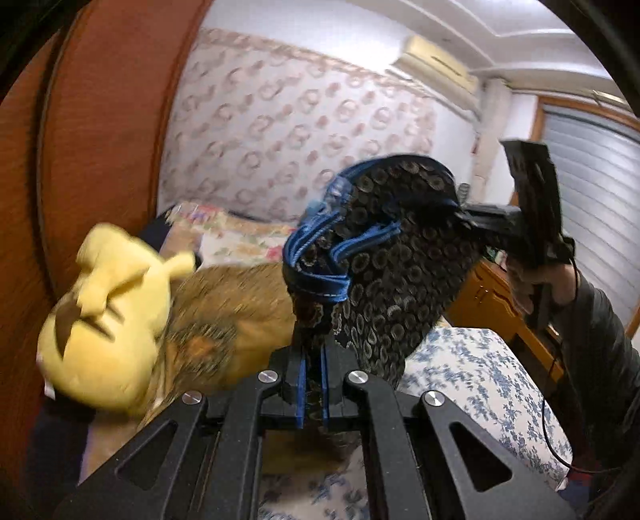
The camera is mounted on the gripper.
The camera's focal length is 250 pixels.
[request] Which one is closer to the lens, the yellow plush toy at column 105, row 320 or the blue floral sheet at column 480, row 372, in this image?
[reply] Between the yellow plush toy at column 105, row 320 and the blue floral sheet at column 480, row 372, the one closer to the camera is the yellow plush toy.
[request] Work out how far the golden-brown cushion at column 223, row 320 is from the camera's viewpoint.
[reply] Looking through the camera, the golden-brown cushion at column 223, row 320 is about 26.4 centimeters away.
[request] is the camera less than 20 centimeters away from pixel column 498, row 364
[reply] no
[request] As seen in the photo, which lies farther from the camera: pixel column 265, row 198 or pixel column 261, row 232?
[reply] Seen from the camera, of pixel column 265, row 198 and pixel column 261, row 232 the further one is pixel column 265, row 198.
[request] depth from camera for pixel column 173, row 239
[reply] The depth of pixel column 173, row 239 is 88.4 centimeters.
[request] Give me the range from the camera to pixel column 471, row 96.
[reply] Looking through the camera, pixel column 471, row 96 is about 153.7 centimeters away.
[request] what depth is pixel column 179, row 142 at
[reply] Pixel column 179, row 142 lies at roughly 161.8 centimeters from the camera.
